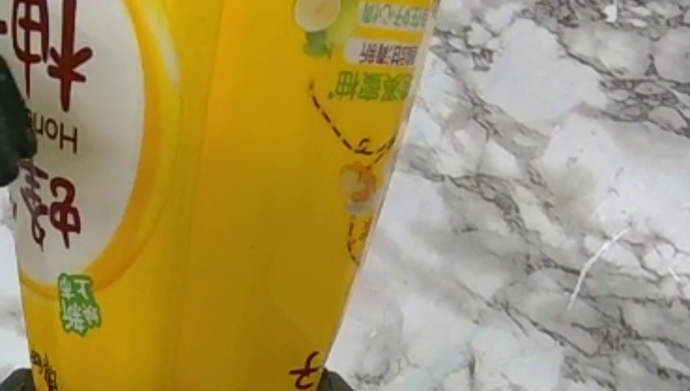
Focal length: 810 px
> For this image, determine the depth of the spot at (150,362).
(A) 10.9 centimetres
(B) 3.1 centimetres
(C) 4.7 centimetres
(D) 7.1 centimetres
(A)
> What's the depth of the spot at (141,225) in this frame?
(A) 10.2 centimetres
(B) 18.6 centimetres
(A)
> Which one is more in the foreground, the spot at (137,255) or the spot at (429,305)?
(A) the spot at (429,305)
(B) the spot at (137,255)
(B)
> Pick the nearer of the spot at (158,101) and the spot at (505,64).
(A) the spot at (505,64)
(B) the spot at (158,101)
(B)
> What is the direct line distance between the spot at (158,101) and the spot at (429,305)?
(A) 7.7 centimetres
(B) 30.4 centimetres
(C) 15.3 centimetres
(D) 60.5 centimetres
(B)
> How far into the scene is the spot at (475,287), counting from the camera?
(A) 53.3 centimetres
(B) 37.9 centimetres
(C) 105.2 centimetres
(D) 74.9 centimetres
(B)
